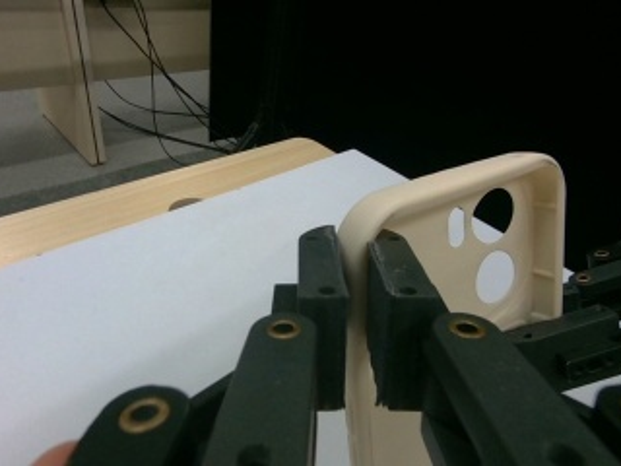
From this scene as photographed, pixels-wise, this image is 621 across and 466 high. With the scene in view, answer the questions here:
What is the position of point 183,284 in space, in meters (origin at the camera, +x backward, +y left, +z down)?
(-0.344, 0.103, 0.042)

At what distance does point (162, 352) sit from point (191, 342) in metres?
0.021

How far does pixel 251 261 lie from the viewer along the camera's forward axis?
1.245 feet

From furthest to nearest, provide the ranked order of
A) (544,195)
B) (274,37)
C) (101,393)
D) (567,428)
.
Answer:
(274,37)
(101,393)
(544,195)
(567,428)

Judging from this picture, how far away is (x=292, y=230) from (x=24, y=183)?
4.992 ft

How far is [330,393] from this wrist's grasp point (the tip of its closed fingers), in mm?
41

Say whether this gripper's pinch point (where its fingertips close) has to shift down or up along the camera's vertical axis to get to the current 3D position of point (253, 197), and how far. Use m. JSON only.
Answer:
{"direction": "up", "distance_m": 0.047}

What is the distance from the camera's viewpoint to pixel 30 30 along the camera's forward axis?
4.312 feet

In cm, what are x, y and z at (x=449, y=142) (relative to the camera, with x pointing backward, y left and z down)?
(-108.3, -35.9, -23.3)

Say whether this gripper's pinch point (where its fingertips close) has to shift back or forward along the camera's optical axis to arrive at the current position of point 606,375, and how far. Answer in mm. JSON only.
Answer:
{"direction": "forward", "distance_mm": 23}

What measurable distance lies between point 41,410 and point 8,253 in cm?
18.6

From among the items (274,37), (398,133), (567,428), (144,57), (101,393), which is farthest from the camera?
(144,57)

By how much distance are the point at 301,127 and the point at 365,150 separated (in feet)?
0.974

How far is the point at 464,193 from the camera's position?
0.390 feet

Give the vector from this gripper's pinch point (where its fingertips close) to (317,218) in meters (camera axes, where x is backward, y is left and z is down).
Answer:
(-0.335, 0.003, -0.023)

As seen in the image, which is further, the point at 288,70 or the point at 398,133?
the point at 288,70

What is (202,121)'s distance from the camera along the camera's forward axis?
2112mm

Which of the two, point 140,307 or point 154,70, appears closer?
point 140,307

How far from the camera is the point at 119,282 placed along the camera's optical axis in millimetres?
334

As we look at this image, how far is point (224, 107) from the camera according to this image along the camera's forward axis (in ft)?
4.970

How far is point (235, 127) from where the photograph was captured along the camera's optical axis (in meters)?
1.569

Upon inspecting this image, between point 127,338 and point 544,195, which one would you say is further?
point 127,338

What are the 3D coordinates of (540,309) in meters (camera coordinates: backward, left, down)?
(-0.160, -0.088, 0.029)

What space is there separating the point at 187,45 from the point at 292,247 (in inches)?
59.88

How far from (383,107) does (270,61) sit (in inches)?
17.26

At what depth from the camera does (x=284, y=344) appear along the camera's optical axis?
0.067m

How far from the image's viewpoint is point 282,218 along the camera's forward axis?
43.9 cm
